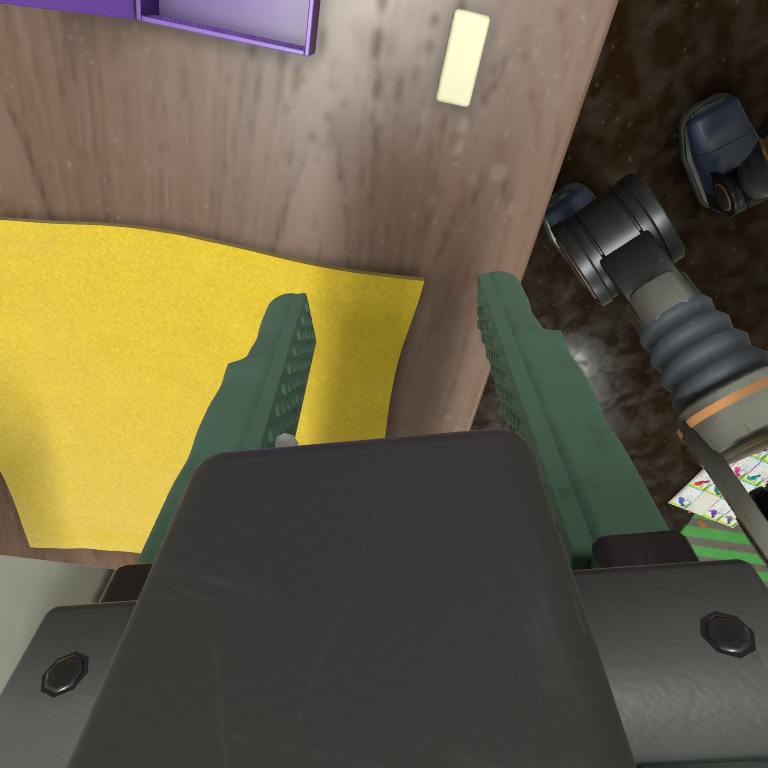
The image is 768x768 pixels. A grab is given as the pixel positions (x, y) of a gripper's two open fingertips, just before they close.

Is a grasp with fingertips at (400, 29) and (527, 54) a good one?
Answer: Yes

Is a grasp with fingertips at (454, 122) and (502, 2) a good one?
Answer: Yes

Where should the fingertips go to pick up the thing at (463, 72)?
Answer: [[418, 50], [502, 67]]

